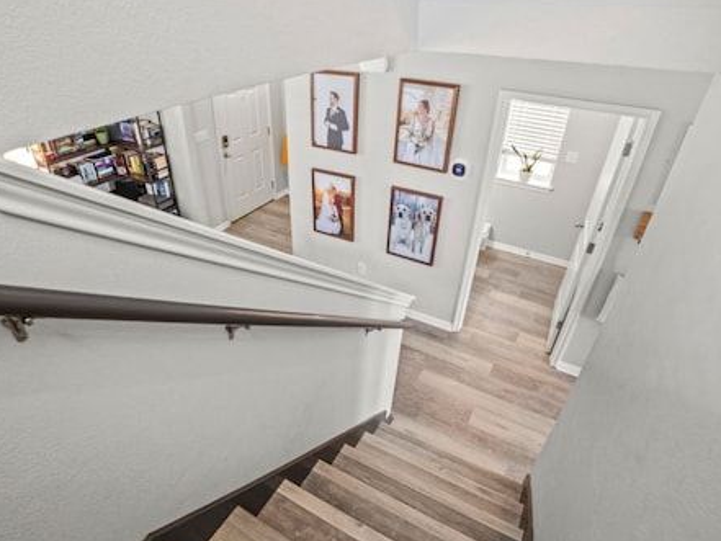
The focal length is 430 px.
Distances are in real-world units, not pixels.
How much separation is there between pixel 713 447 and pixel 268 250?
1139mm

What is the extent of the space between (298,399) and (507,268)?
14.3 feet

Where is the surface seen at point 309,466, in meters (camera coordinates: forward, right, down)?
(2.35, -0.29, 1.08)

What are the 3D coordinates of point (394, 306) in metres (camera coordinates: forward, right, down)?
(2.87, 0.22, 0.24)

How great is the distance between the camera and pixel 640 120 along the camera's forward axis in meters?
3.17

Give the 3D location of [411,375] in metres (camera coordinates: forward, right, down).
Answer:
(4.07, 0.46, 0.98)

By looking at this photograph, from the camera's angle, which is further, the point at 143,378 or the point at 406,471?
the point at 406,471

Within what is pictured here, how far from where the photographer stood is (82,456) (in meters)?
0.97

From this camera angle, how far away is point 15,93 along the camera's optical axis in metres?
0.67

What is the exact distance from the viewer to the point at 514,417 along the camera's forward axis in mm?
3703

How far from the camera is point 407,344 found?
14.5 ft

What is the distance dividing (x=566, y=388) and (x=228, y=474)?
3.35 meters

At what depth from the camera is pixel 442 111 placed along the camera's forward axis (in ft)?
11.7

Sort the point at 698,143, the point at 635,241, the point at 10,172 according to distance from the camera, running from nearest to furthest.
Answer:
the point at 10,172
the point at 698,143
the point at 635,241

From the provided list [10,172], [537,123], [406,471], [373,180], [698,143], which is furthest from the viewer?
[537,123]

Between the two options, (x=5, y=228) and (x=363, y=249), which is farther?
(x=363, y=249)

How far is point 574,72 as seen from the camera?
3143 mm

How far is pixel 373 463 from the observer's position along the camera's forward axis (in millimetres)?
2659

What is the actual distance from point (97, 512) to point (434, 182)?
3.41 m

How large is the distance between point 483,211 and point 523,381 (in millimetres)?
1610

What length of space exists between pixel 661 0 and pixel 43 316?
8.04 ft

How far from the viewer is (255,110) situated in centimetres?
631

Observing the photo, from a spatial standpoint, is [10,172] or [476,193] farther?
[476,193]
